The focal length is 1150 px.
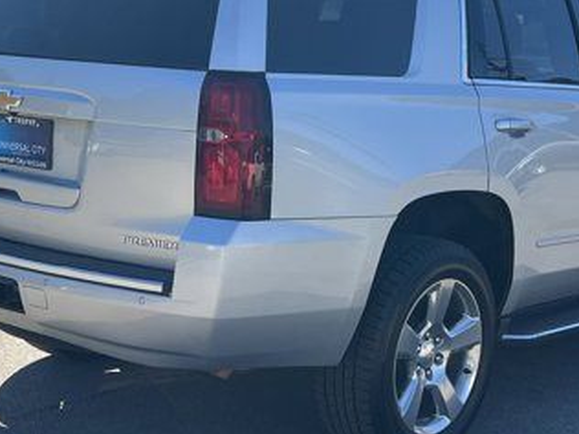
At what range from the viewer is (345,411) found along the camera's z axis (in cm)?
419

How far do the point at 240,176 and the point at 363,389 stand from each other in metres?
0.96

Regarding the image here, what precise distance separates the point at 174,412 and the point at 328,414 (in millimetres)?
894

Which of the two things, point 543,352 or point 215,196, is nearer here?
point 215,196

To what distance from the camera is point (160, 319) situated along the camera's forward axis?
3.72m

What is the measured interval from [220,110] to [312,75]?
402 millimetres

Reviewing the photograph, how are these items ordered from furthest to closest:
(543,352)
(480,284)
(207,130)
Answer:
1. (543,352)
2. (480,284)
3. (207,130)

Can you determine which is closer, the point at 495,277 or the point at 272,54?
the point at 272,54

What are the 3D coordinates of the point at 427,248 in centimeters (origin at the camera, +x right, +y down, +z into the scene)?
(52, 12, 429)

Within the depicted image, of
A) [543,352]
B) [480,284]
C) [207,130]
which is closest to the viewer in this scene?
[207,130]

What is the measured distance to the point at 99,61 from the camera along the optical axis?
3.97 metres

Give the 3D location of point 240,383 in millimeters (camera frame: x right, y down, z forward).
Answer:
(-220, 759, 5265)

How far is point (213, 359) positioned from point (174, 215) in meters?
0.50

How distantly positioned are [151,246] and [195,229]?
19 cm

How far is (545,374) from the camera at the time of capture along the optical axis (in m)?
5.71

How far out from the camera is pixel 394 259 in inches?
166

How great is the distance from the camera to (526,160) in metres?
4.74

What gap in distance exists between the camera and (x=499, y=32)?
4828 millimetres

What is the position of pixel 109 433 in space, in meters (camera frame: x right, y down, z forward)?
(-0.72, 0.86, 4.64)

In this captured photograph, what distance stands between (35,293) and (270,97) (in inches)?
41.3

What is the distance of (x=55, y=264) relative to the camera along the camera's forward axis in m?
3.93

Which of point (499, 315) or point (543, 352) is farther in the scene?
point (543, 352)

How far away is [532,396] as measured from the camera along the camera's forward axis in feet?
17.5
